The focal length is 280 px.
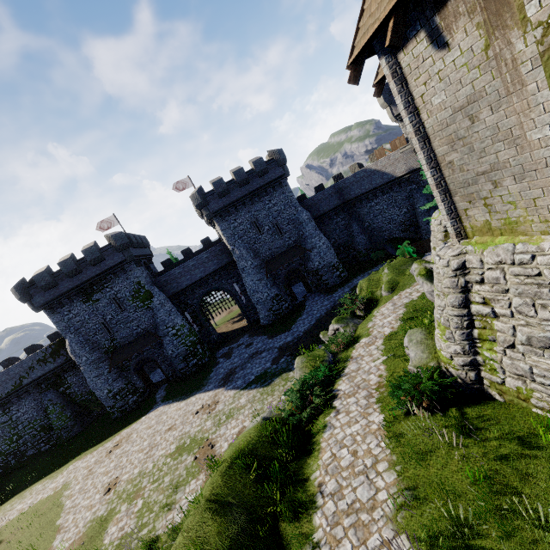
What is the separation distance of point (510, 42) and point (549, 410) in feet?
26.2

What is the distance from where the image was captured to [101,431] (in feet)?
93.2

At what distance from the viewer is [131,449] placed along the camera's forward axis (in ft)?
71.2

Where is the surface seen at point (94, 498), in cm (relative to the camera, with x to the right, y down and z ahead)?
(-1206, 1486, 1833)

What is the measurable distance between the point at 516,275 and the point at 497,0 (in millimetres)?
5240

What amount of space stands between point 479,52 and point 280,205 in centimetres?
2796

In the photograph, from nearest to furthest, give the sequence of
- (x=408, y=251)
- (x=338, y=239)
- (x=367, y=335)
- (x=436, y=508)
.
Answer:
(x=436, y=508), (x=367, y=335), (x=408, y=251), (x=338, y=239)

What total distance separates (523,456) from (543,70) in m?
7.83

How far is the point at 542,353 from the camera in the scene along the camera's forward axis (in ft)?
21.1

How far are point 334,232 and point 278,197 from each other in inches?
360

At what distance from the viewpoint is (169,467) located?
17.2 metres

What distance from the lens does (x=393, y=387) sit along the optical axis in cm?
951

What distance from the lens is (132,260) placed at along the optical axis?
29781 millimetres

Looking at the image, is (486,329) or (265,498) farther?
(265,498)

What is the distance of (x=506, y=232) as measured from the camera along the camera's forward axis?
21.5 feet

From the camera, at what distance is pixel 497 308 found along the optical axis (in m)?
7.07

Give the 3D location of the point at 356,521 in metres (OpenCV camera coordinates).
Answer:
(2.01, 6.11, 6.82)

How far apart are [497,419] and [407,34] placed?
972cm

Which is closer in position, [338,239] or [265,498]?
[265,498]

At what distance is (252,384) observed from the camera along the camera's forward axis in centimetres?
2123

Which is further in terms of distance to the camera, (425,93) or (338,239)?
(338,239)

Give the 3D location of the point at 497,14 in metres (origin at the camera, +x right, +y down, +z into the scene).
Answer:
(3.79, -4.45, 4.70)

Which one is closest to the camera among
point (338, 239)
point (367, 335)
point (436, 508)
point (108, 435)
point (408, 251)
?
point (436, 508)
